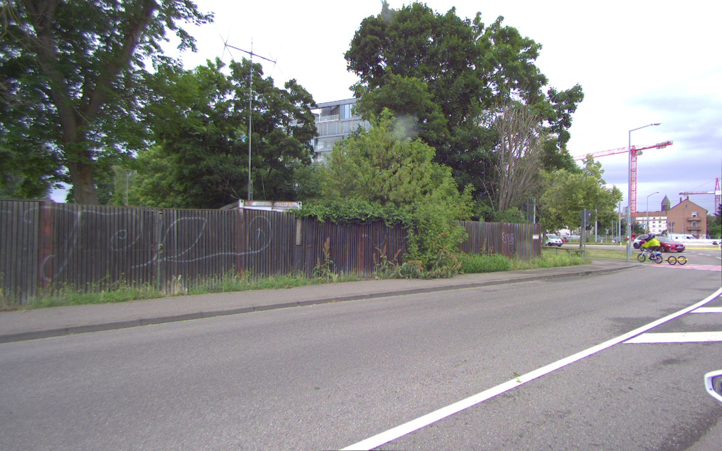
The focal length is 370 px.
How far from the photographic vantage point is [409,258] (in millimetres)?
13217

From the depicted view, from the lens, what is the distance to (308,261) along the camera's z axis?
1120 centimetres

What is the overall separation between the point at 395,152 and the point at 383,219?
14.3ft

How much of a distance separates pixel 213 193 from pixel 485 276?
23588 millimetres

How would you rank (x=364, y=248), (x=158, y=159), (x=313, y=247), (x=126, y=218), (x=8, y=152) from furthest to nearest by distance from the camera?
1. (x=158, y=159)
2. (x=8, y=152)
3. (x=364, y=248)
4. (x=313, y=247)
5. (x=126, y=218)

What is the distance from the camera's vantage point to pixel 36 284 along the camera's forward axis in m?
7.45

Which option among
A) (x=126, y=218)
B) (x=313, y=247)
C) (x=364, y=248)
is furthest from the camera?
(x=364, y=248)

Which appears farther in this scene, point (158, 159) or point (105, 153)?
point (158, 159)

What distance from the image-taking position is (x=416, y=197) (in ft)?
53.7

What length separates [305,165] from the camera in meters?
34.7

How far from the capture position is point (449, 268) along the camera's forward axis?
46.6 feet

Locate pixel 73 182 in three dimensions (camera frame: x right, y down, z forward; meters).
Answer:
(-11.92, -1.83, 15.19)

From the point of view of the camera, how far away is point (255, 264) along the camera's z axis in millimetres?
10218

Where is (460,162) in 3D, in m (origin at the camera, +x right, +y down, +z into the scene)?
(5.20, -3.40, 19.91)

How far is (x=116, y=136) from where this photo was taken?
44.4 ft

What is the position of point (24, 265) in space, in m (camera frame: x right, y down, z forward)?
(-6.77, 0.72, 7.39)

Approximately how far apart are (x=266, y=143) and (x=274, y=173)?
2148 mm

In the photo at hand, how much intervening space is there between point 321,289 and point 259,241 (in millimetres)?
2393

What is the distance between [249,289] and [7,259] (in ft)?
15.3

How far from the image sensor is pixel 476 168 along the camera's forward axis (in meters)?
22.8

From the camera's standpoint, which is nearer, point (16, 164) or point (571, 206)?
point (16, 164)

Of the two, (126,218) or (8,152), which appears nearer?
(126,218)

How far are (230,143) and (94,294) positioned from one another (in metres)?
22.7
